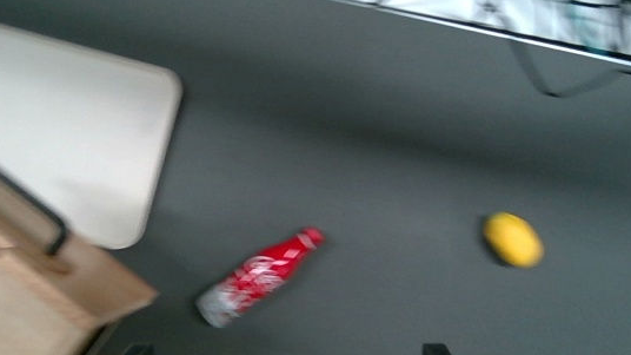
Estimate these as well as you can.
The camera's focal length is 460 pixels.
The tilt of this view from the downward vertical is 3°.
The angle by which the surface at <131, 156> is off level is 0°.
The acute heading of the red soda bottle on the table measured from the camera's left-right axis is 36°.
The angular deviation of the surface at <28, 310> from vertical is 80°.
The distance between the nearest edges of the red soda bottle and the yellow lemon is 9.1in.
